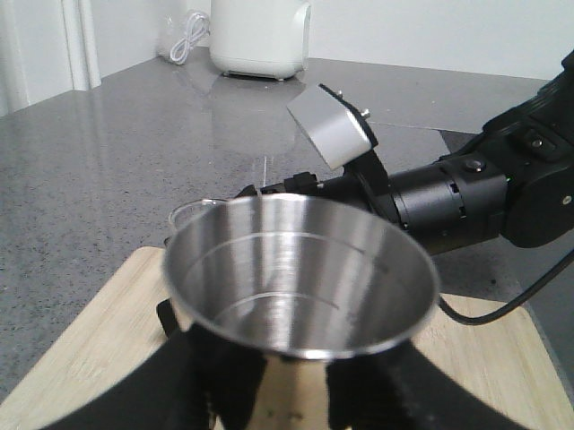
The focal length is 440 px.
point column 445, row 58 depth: 122.0 cm.
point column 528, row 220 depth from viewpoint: 26.4 cm.
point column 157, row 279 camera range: 29.1 cm.
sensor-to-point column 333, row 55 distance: 124.9 cm.
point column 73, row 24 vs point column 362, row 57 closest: Point column 73, row 24.
